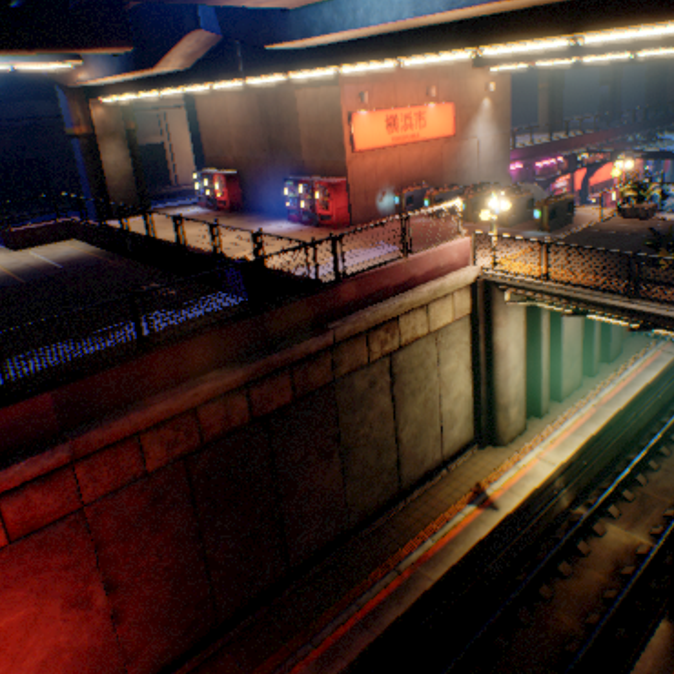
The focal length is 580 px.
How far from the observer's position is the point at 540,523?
17894 millimetres

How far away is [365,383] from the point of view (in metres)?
15.7

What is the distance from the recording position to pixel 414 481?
18.2 m

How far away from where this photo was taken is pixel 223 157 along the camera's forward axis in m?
31.2

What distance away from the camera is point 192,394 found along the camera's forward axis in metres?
12.2

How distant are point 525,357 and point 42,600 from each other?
15.2m

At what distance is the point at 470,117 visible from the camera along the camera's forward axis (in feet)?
92.8

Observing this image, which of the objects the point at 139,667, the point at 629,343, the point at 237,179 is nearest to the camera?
the point at 139,667

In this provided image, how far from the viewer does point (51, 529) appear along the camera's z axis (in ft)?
37.0

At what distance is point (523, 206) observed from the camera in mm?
22403

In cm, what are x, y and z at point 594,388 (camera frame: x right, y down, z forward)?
(1010, 197, 2238)

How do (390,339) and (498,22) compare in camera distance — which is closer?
(498,22)

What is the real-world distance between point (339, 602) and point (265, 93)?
21493mm

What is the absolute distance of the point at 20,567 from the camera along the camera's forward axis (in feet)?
36.4

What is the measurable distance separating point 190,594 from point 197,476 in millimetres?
2731

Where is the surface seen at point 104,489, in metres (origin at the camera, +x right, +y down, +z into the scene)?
(-4.29, 2.77, 11.70)

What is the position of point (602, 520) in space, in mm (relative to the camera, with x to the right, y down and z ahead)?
(8120, 5497, 17894)

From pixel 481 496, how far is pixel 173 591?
889 centimetres

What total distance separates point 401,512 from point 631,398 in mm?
10472

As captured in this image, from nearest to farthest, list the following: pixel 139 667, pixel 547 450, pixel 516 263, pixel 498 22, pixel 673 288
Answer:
pixel 498 22, pixel 139 667, pixel 673 288, pixel 516 263, pixel 547 450

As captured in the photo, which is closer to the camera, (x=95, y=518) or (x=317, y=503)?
(x=95, y=518)

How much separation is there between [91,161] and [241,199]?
7836 mm

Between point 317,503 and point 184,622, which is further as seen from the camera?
point 317,503
